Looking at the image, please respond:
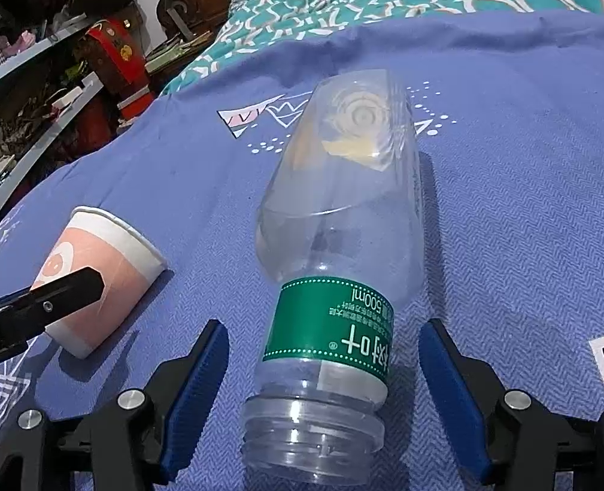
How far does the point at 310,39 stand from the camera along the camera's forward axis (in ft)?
1.31

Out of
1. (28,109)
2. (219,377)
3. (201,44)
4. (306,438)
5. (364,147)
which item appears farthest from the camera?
(201,44)

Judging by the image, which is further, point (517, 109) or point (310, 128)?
point (517, 109)

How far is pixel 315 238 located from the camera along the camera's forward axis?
112mm

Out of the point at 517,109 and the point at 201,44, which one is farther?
the point at 201,44

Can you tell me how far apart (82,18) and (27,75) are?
480 millimetres

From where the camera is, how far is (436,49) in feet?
1.13

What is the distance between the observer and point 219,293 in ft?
0.63

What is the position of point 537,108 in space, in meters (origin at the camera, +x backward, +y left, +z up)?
(-0.210, -0.168, 0.098)

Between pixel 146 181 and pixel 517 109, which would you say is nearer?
pixel 517 109

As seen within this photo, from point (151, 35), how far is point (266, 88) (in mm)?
1929

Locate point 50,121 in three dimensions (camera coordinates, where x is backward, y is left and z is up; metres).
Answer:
(-1.179, 1.031, 0.492)

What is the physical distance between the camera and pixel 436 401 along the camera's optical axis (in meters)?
0.09

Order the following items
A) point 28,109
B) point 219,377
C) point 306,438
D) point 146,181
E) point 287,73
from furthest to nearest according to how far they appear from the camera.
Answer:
point 28,109 > point 287,73 > point 146,181 > point 219,377 > point 306,438

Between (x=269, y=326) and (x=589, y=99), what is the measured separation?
27.2 cm

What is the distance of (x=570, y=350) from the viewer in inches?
4.06

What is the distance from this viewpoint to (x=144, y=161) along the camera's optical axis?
0.40 meters

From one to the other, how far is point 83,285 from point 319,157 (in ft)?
0.41

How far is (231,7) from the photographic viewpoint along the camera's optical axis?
1378 millimetres

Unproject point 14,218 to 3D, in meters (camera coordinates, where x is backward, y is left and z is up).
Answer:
(-0.515, 0.522, 0.045)

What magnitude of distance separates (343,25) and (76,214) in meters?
0.61

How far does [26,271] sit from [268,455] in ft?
1.29

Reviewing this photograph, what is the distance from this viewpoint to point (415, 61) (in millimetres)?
340
